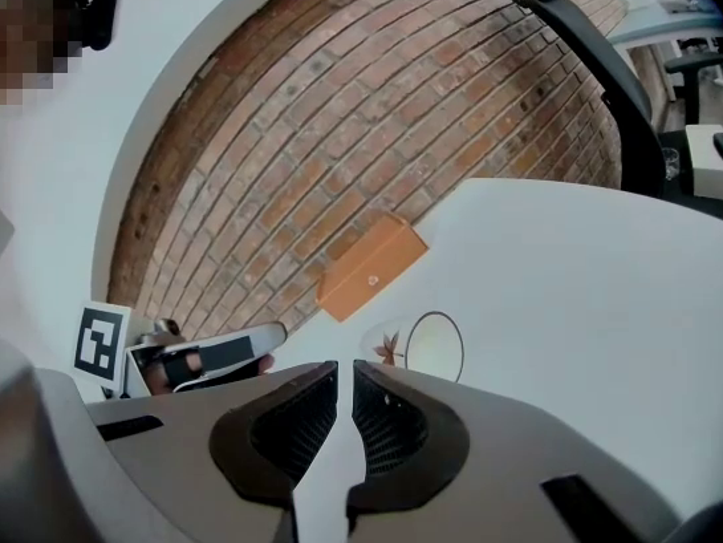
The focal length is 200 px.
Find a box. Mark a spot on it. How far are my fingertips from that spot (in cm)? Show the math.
Where the fingertips would meet: pixel (325, 359), depth ≈ 10.7 cm
Box: pixel (392, 246), depth ≈ 36.4 cm
Forward = object depth − fingertip depth = 36.4 − 10.7 = 25.7 cm
Right of the fingertips ≈ 10.8 cm
Down from the fingertips ≈ -8.8 cm
Straight-line distance = √(forward² + right² + down²) = √(25.7² + 10.8² + (-8.8)²) = 29.2 cm
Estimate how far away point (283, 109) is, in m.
0.396
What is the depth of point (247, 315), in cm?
61.2
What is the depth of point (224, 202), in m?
0.480
